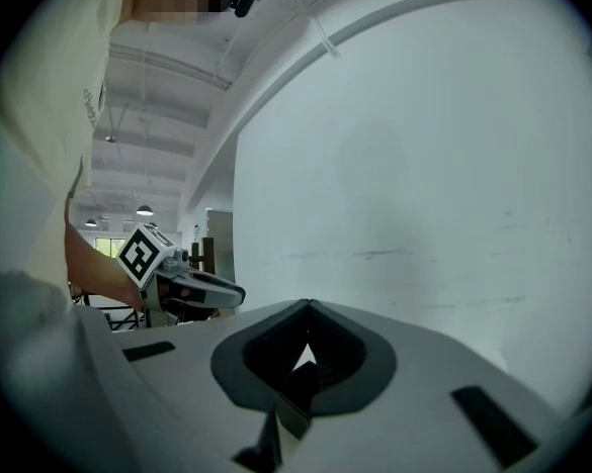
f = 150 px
### Looking from the camera, how much further away is the spot at column 218, row 258 than the spot at column 233, row 206?
341.0 centimeters

### Looking from the camera, how much further away is the spot at column 274, row 126 than the spot at column 399, row 294?
42.6 centimeters

### Looking from the camera, how much further away is the spot at column 245, row 245 than the spot at column 274, row 169?
22.0 centimeters

### What's the 3D distance the spot at column 399, row 294 to the spot at column 233, row 206?
116.7 centimeters

### What is the depth value of the spot at column 398, row 286?
35.2 centimeters

